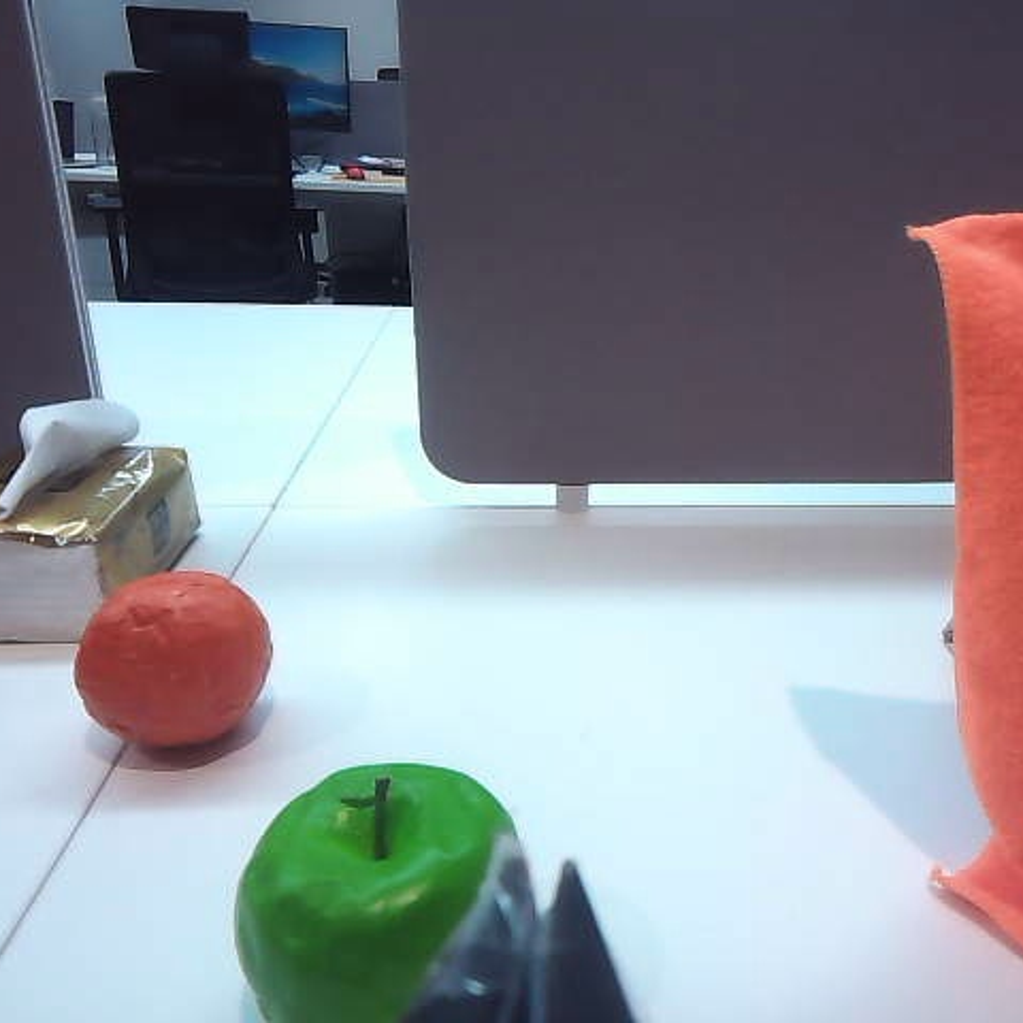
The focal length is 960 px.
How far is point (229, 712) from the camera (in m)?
0.39
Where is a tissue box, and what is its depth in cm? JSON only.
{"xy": [28, 576], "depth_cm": 46.8}
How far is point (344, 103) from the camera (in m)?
4.20
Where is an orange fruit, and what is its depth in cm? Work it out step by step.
Position in the image: (175, 648)
Edge pixels: (173, 572), (173, 744)
Span in the image = 744 − 572 = 172 px
Actual span ≈ 6.9 cm
Depth = focal length × actual span / span in the image = 960 × 6.9 / 172 = 38.5 cm
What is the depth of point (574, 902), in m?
0.34
